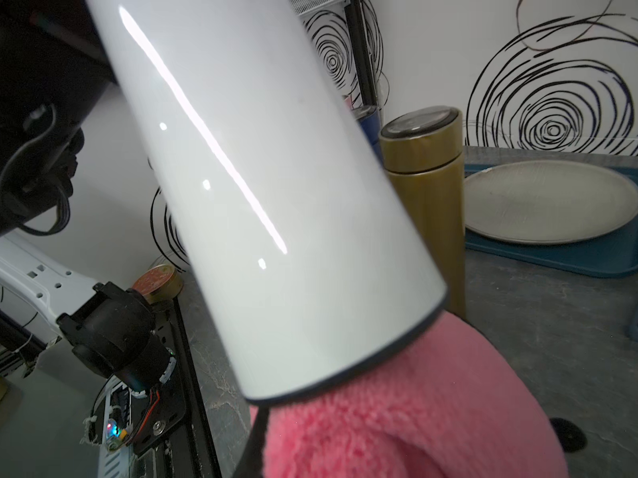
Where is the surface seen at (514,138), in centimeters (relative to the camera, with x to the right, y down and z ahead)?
(41.2, -20.1, 60.8)

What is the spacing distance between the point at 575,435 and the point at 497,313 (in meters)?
0.11

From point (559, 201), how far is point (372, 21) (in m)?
0.62

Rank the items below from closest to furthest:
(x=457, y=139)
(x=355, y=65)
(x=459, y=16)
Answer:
(x=457, y=139) < (x=459, y=16) < (x=355, y=65)

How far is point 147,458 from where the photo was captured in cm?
29.6

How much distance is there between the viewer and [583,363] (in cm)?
26.5

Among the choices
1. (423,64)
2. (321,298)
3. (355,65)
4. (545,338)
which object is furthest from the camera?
(355,65)

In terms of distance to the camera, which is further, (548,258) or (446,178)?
(548,258)

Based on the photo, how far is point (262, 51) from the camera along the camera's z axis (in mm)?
59

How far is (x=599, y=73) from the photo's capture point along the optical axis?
0.48 m

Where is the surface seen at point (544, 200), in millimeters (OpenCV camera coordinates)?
(327, -53, 423)

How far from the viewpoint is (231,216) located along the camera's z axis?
5.6cm

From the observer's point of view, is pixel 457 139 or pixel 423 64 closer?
pixel 457 139

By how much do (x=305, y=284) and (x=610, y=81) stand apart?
0.67m

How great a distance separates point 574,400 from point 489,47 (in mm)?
596

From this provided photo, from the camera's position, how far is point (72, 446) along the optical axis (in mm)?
337

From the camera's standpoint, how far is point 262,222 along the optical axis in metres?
0.05

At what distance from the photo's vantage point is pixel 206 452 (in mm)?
292

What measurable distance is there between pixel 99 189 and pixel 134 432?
44.7 cm

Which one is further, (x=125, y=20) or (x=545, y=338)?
(x=545, y=338)

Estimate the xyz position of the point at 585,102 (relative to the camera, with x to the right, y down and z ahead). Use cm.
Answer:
(45.7, -22.0, 50.5)

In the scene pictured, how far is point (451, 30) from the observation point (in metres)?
0.60

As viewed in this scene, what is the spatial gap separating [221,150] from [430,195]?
21.5cm
